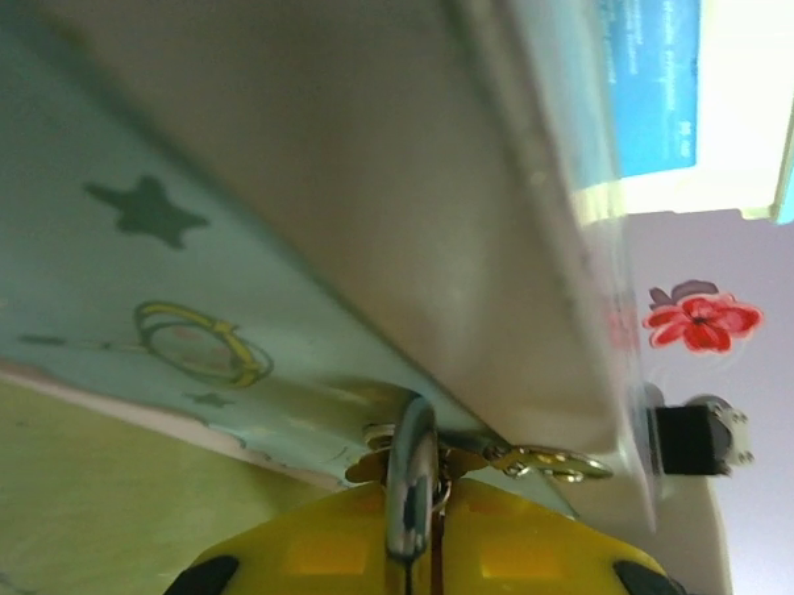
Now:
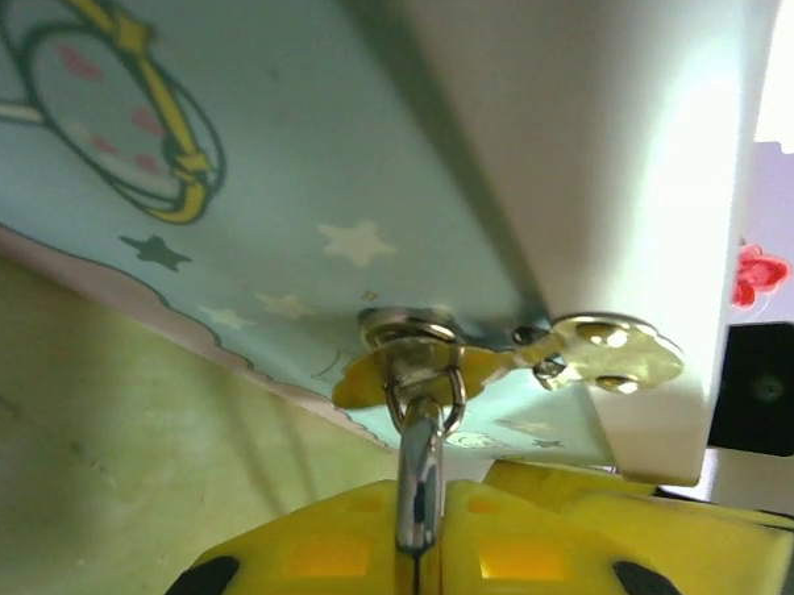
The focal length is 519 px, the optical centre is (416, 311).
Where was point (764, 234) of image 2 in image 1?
[735, 283]
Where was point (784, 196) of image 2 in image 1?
[751, 246]
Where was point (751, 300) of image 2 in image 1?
[727, 347]
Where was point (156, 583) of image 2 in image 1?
out of view
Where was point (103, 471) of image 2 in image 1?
out of view
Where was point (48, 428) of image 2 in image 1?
out of view
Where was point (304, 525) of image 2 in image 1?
on the gripper
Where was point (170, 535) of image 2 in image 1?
out of view
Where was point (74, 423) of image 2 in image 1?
out of view
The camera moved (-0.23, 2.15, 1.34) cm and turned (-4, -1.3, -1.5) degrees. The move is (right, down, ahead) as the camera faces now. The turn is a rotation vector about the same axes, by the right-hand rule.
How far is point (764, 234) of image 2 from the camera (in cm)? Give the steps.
In image 1: (735, 283)
Lens distortion: small
With the camera's turn undone = (735, 283) rotated by (4, 1.3, 1.5) degrees = (754, 255)
Parallax in y = 255 - 234 = 21 px
Pixels from centre = 255 - 311 = -56 px
Depth = (focal length * move down - pixels from centre * move ahead) / parallax = (519 * 2.15 - (-56) * 1.34) / 21 = (1115.85 - (-75.04)) / 21 = 1190.89 / 21 = 56.7 cm
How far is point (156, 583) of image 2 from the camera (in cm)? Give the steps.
In image 1: out of view, so can't triangulate
Depth ≈ 7.5 cm
